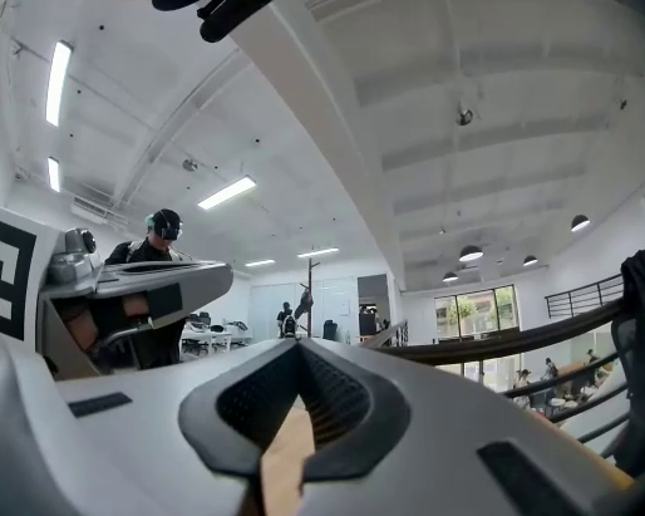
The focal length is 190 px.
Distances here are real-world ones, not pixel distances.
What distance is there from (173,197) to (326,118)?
13.707 ft

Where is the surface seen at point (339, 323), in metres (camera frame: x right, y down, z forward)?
(0.466, 1.729, 4.951)

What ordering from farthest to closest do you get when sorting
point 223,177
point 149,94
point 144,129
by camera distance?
1. point 223,177
2. point 144,129
3. point 149,94

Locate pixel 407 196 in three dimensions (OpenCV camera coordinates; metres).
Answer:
(1.695, -1.190, 3.547)

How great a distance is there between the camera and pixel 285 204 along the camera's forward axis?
3927mm

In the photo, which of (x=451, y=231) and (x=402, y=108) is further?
(x=451, y=231)

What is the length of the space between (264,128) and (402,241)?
453.1 cm

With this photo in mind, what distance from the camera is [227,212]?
13.471 ft

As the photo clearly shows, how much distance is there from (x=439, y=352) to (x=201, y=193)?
4.371 meters

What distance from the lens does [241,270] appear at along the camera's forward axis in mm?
6225

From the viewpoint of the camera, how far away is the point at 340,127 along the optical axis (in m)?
0.901

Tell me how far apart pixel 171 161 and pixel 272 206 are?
7.305ft

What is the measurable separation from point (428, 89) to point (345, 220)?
3.210m

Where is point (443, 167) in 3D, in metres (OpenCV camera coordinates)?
(2.112, -1.499, 2.825)

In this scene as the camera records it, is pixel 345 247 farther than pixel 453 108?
Yes

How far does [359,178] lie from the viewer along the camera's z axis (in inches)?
51.93

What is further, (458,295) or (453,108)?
(458,295)

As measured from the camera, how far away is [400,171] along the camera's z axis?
2.963 meters

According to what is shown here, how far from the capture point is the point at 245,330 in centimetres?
557.0

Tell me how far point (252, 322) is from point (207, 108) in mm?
5691

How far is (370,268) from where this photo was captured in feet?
17.250

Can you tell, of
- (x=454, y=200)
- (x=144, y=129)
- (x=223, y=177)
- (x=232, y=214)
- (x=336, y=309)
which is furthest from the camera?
(x=336, y=309)

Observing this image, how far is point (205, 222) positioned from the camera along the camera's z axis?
14.508 feet
